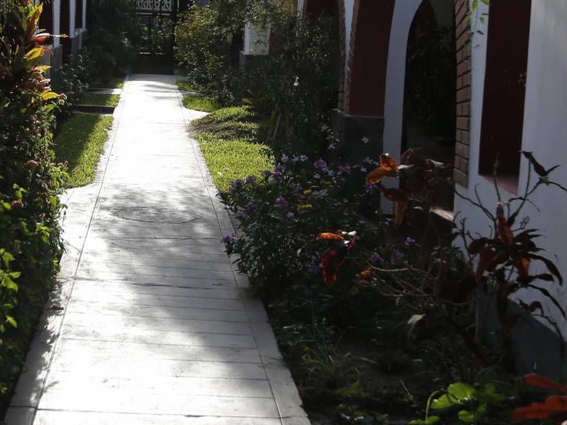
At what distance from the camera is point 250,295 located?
6.81 m

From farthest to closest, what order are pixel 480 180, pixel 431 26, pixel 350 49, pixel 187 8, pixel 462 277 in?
pixel 187 8 → pixel 431 26 → pixel 350 49 → pixel 480 180 → pixel 462 277

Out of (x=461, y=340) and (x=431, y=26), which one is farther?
(x=431, y=26)

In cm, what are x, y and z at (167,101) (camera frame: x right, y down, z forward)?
(-206, -197, 2027)

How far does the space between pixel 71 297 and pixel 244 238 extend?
1166 millimetres

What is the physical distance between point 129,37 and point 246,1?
39.9ft

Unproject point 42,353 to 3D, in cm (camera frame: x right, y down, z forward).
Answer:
(-114, 66, 540)

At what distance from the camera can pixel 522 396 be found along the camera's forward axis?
4653 millimetres

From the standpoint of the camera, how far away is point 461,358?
17.1ft

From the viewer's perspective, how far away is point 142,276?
708 centimetres

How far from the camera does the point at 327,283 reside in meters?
5.65

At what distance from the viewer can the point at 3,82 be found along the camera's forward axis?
6041 millimetres

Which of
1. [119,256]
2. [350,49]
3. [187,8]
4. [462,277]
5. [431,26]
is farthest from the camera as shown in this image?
[187,8]

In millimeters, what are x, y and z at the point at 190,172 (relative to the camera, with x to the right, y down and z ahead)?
(-946, -412, 11629)

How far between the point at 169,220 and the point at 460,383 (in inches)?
189

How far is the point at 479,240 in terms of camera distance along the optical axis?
4.54m

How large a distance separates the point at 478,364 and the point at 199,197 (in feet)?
17.6

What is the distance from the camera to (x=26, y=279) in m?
5.50

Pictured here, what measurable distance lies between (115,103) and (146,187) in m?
9.01

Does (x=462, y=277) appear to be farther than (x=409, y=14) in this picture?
No

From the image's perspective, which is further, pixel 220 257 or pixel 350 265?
pixel 220 257

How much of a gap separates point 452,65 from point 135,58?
56.1 ft

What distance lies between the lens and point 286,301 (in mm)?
6369
